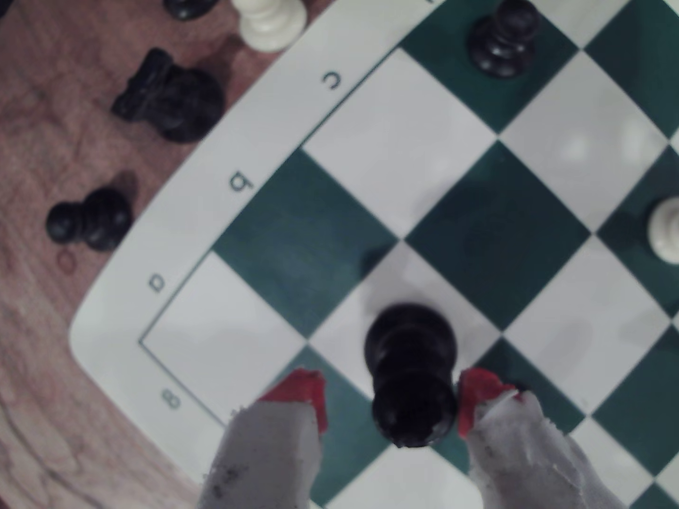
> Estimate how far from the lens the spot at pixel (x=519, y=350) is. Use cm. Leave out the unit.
15.1
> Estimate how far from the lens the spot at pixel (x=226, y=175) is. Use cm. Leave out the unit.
15.6
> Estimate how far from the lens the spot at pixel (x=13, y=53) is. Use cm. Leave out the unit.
16.3
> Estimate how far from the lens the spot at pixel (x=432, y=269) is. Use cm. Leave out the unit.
15.2
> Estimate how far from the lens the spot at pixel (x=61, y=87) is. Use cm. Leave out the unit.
16.1
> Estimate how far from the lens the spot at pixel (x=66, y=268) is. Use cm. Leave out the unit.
16.5
